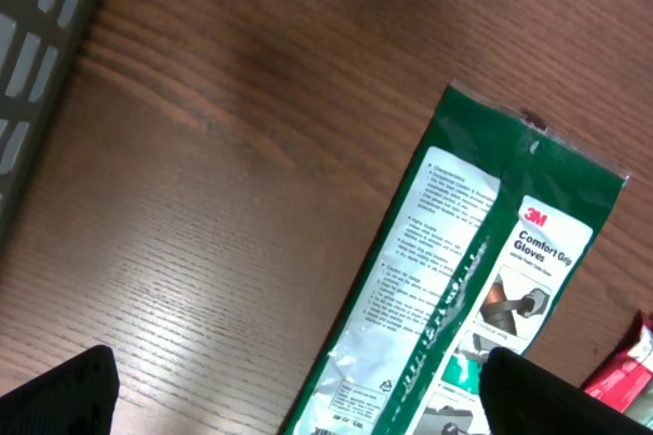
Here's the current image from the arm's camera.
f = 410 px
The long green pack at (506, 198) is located 212 mm from the end effector's fingertips.
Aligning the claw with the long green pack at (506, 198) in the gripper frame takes 132 mm to the right and 23 mm down.
